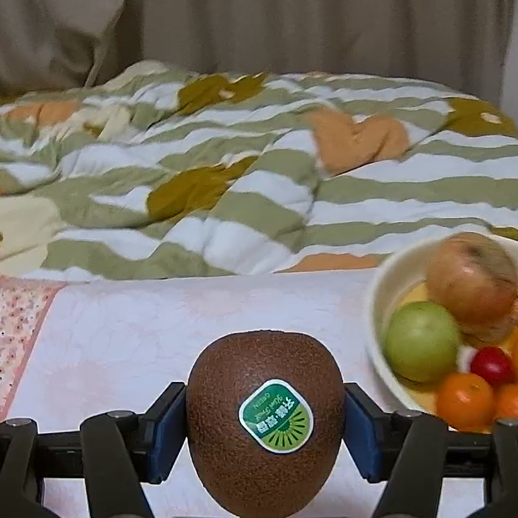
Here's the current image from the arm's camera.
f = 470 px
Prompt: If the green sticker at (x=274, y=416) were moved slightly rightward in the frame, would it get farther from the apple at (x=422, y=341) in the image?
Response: no

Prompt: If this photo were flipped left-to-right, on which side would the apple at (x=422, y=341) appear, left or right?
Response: left

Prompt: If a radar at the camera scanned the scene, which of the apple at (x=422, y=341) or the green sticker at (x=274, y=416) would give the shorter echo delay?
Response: the green sticker

